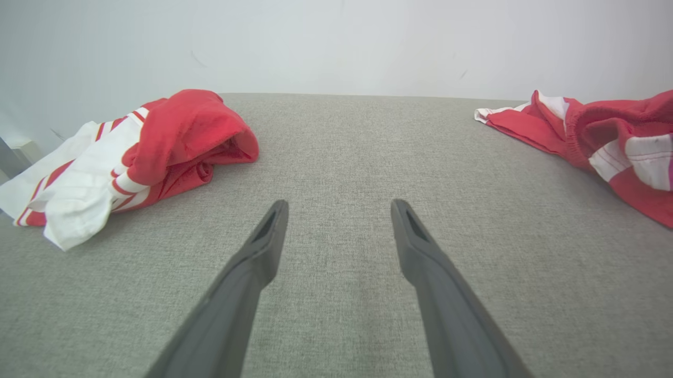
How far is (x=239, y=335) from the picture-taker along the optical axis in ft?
0.22

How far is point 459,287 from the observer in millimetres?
68

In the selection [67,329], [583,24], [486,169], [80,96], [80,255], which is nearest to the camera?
[67,329]

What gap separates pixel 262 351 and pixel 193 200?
138mm

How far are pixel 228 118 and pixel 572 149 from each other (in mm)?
321

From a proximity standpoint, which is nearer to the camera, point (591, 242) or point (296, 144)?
point (591, 242)

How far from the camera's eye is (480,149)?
275 mm

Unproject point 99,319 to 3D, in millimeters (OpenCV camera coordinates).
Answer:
(-148, 73, 148)

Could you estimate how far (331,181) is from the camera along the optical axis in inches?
9.04

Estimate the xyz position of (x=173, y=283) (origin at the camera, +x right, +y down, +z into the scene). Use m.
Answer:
(-0.108, 0.054, 0.164)

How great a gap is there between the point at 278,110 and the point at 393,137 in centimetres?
16.7

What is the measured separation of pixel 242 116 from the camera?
337 millimetres

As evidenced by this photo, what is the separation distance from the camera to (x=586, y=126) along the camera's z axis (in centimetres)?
22.9

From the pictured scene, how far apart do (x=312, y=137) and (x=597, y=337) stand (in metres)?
0.28

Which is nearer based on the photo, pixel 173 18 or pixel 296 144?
pixel 296 144

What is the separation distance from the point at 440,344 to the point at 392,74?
24.51 inches

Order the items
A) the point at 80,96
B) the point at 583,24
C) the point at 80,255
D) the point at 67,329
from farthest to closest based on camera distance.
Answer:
1. the point at 80,96
2. the point at 583,24
3. the point at 80,255
4. the point at 67,329

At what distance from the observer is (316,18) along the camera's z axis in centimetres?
51.6

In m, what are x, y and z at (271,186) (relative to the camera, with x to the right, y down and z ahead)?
(-0.059, -0.014, 0.225)

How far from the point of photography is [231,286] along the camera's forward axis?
2.67 inches

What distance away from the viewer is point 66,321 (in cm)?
14.7

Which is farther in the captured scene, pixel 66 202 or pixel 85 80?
pixel 85 80

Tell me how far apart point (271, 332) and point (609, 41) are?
0.86 meters
